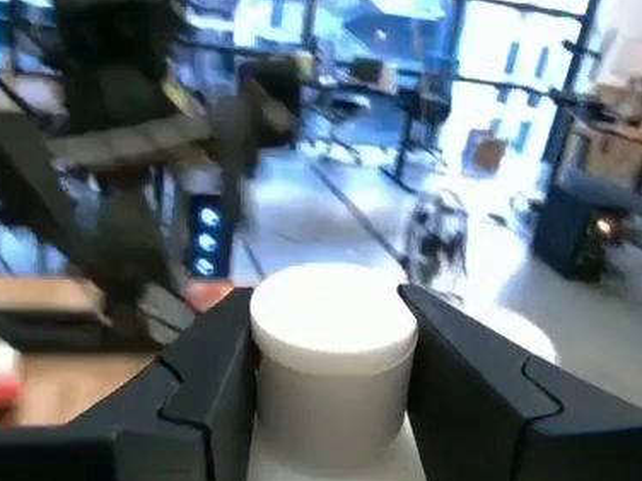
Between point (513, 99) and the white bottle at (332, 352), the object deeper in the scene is point (513, 99).
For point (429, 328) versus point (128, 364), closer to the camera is point (429, 328).
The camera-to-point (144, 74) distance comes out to 0.270 metres.
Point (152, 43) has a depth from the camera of 0.261 metres.
